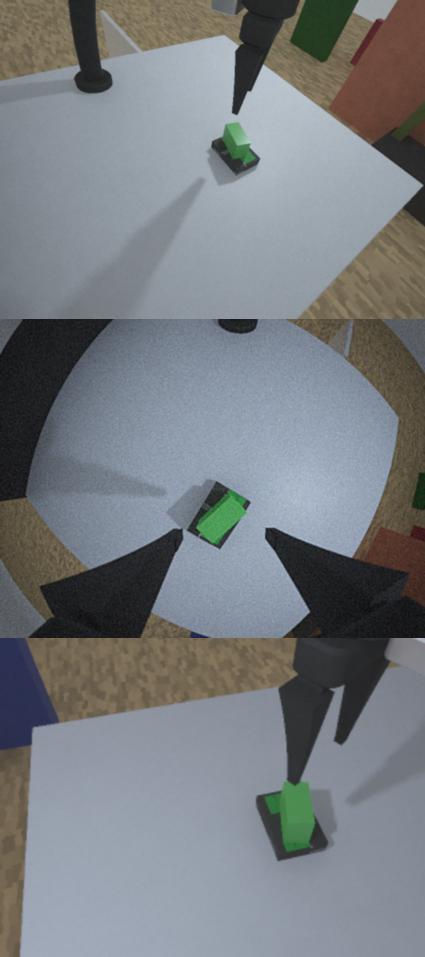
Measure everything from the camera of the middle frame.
how far do I still have to push forward to be even with the box @ (208, 505)
(Unit: centimetres)
About 12.2 centimetres, forward only.
Estimate the camera's range to the block @ (221, 517). (Unit: centimetres)
That's 22.1 centimetres.
Alignment to the box @ (208, 505), two components please: lateral and vertical. (Unit: centimetres)
The move is 1.9 centimetres left and 0.3 centimetres up.
